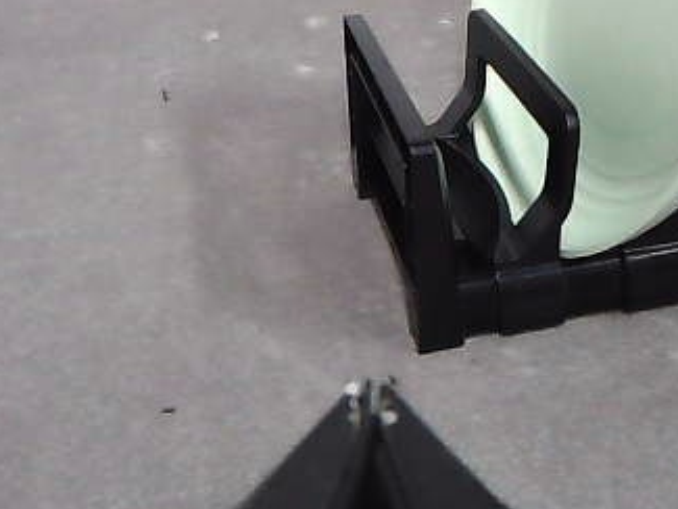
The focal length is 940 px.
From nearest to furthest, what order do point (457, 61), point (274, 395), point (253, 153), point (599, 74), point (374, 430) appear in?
1. point (374, 430)
2. point (274, 395)
3. point (599, 74)
4. point (253, 153)
5. point (457, 61)

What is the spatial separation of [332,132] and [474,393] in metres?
0.192

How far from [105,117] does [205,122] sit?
53 mm

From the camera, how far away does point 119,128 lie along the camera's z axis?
0.478 meters

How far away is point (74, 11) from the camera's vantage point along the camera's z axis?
621mm

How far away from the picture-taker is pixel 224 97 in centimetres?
50.1

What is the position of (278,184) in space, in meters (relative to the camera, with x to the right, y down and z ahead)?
(-0.027, -0.031, 0.423)

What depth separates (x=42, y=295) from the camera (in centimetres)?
36.4

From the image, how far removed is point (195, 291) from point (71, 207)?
0.090m

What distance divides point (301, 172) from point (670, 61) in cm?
17.7

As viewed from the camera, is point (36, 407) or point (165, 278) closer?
point (36, 407)

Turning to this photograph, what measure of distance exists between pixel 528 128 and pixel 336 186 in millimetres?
87

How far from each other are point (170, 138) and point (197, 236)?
0.306ft

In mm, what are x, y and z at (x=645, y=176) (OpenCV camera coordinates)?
(101, -26, 308)

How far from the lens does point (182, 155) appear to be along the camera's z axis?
1.478ft

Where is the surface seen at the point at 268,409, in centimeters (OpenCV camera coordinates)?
(-2.3, 5.0, 30.5)

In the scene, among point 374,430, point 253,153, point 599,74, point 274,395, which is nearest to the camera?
point 374,430

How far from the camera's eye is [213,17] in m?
0.598

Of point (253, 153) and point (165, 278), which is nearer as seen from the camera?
point (165, 278)

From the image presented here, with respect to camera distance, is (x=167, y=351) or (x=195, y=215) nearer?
(x=167, y=351)

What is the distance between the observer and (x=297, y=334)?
335mm

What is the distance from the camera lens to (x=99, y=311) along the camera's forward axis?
0.353 meters

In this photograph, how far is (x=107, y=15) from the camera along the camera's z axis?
610mm
